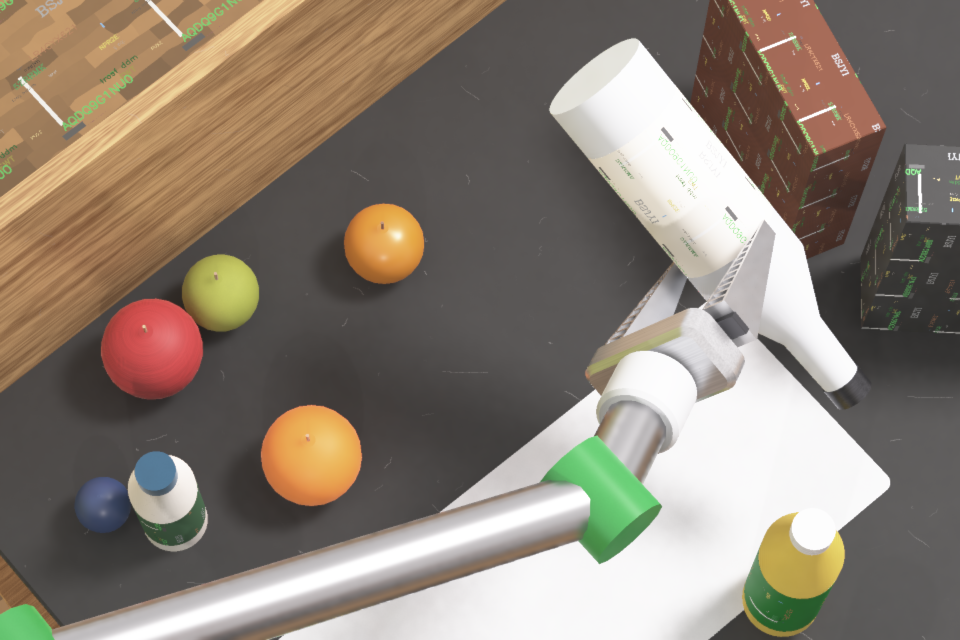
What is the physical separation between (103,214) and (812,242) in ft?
1.833

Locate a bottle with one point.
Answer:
(793,572)

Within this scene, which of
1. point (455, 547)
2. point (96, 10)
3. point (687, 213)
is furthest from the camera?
point (96, 10)

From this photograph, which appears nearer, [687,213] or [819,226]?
[687,213]

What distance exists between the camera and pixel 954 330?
1784 millimetres

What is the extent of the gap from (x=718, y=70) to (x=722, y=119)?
0.053 metres

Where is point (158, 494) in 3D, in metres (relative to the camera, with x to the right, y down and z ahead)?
(-0.233, 0.127, 1.624)

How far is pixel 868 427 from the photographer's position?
176.1 centimetres

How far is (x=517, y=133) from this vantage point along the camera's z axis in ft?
6.103

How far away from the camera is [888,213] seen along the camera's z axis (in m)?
1.687

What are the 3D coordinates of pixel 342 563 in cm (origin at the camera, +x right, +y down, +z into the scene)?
(-7.8, 13.7, 126.3)

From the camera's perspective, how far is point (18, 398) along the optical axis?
176.9 cm

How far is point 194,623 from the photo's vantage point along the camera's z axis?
48.01 inches

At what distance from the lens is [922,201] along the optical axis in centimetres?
161.2

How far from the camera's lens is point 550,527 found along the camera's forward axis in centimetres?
131.9

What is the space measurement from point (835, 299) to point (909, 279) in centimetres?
11.3

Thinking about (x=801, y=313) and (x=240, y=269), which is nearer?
(x=801, y=313)

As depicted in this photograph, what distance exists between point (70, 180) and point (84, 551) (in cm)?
30.5
